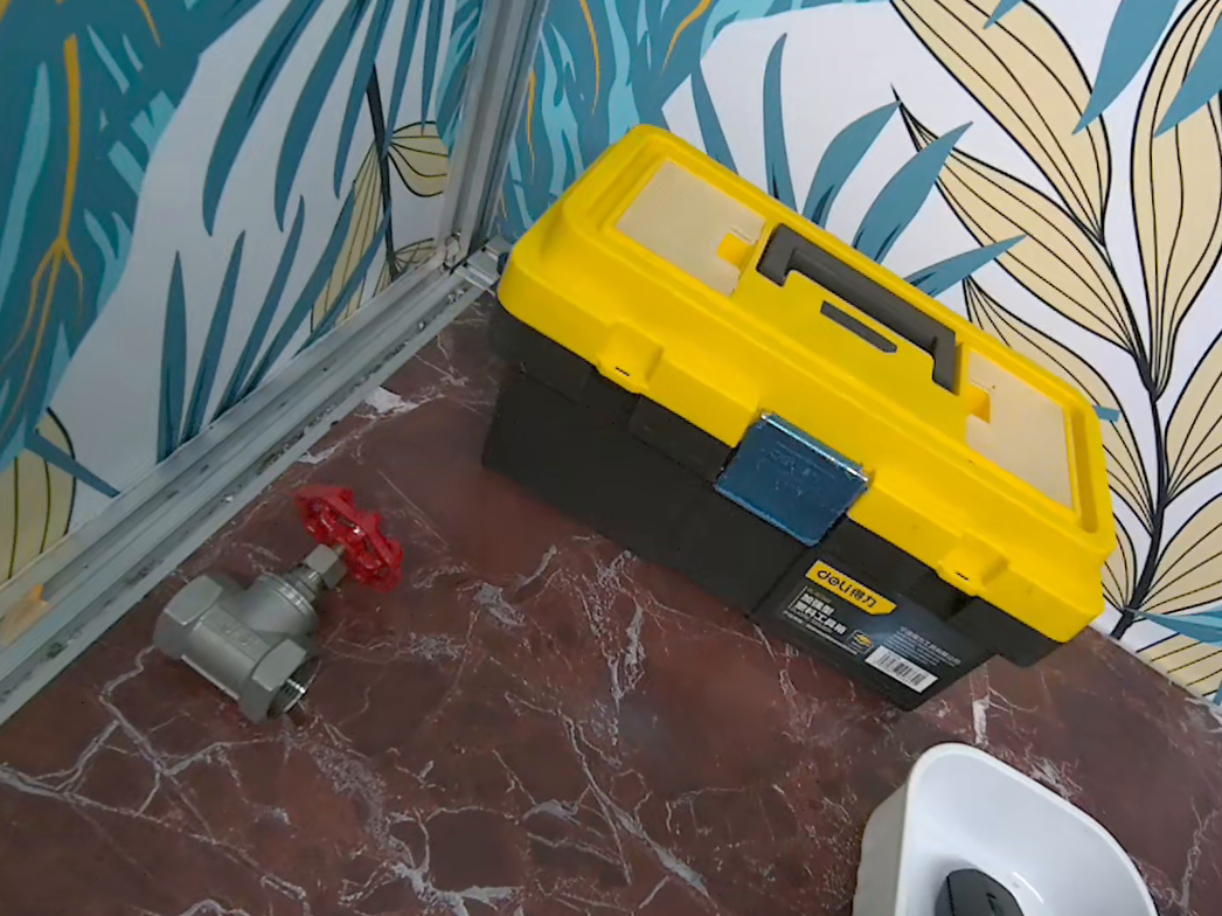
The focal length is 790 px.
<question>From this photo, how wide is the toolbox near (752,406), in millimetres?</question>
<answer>216 mm</answer>
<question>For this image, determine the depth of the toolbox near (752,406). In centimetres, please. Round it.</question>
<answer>39 cm</answer>
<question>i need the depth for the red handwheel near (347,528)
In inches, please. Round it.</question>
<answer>16 in</answer>
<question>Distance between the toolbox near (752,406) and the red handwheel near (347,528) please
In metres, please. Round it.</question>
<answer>0.21 m</answer>
